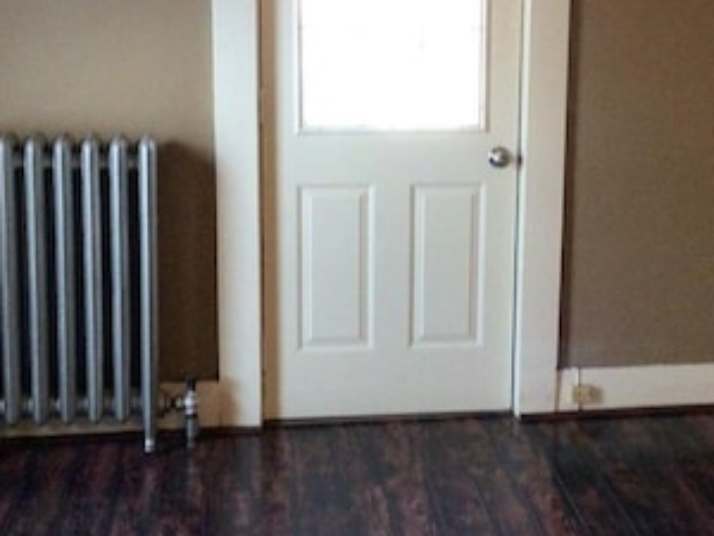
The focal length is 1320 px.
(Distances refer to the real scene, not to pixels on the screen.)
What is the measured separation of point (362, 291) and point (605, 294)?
2.48 feet

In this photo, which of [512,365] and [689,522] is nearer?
[689,522]

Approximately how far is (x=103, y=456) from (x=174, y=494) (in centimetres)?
36

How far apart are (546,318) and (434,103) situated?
746 millimetres

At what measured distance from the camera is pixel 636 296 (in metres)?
4.08

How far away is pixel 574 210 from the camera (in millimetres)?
3998

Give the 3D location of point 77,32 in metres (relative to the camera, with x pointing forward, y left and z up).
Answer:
(3.75, 0.78, 0.66)

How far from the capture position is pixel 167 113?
3.82 meters

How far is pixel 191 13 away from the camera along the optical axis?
376 cm

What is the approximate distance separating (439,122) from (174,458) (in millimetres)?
1236

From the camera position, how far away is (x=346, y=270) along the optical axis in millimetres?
3999

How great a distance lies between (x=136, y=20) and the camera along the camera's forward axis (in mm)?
3754

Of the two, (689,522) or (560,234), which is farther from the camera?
(560,234)

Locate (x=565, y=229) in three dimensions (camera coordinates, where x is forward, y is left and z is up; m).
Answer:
(4.01, -0.64, 0.12)

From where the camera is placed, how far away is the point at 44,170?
370 centimetres

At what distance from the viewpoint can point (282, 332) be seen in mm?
4020

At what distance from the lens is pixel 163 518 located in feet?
11.4

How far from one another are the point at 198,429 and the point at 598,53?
163 cm

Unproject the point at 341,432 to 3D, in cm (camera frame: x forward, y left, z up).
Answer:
(402, 4, -49)

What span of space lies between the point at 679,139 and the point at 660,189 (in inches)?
6.5
